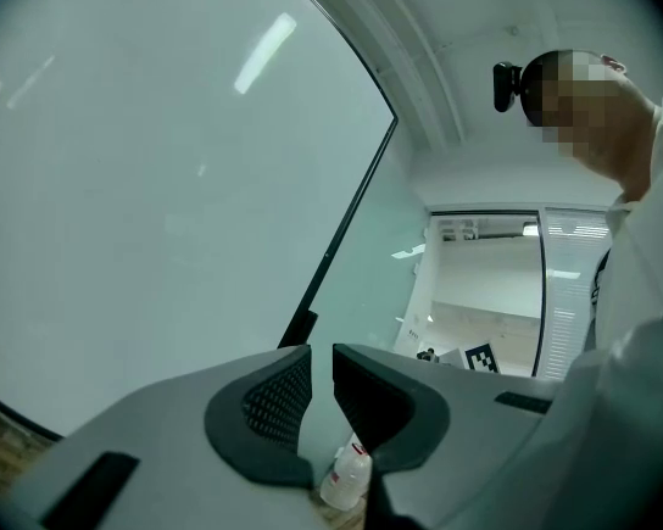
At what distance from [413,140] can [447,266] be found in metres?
1.89

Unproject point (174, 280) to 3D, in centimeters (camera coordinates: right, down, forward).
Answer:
(-15.2, 1.7, 14.5)

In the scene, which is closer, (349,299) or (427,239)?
(349,299)

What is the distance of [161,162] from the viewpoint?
11.9 centimetres

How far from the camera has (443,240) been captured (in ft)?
9.22

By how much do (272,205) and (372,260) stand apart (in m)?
0.90

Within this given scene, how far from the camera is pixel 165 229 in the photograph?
13.3cm

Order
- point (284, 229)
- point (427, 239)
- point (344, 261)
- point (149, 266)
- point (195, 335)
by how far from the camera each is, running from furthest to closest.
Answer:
point (427, 239)
point (344, 261)
point (284, 229)
point (195, 335)
point (149, 266)

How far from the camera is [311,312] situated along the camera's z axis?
27.4 cm

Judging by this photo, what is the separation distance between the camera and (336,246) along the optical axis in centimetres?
30.4

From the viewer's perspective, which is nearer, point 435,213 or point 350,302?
point 350,302

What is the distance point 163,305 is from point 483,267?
10.663ft

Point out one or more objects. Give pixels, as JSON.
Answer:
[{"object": "bottle", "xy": [345, 480]}]

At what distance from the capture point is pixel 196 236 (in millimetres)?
157

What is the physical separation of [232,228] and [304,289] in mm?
130

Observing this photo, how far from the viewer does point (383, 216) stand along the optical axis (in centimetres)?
111.2

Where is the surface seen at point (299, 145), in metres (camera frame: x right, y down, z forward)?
(-0.044, -0.169, 0.228)

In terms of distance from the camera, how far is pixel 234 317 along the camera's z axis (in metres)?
0.19
